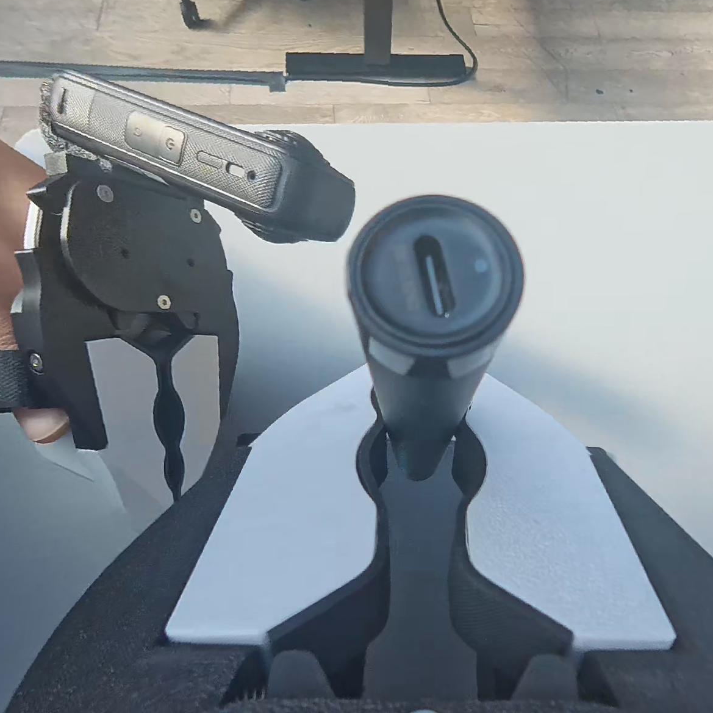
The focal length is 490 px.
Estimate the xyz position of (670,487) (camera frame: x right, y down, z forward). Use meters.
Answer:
(0.190, 0.080, 0.268)

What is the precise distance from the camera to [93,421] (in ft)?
0.634

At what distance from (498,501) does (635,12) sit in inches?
94.34

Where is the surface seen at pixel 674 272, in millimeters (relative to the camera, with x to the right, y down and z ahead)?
(237, -61, 342)

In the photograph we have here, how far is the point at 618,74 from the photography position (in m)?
1.662

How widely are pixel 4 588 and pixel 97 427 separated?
140 millimetres

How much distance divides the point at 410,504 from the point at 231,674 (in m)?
0.214

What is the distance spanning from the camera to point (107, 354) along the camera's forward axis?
0.198 metres

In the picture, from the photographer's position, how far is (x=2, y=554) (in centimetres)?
27.1

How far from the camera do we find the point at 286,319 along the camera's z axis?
33.3 centimetres

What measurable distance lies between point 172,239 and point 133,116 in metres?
0.047

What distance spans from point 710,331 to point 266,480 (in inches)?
13.89

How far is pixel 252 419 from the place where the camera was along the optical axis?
0.300 meters

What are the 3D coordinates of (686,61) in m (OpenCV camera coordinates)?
(1.172, -1.032, 1.691)

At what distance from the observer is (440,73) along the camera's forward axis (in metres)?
1.637

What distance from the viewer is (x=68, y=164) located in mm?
190

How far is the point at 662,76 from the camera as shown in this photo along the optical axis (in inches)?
65.22
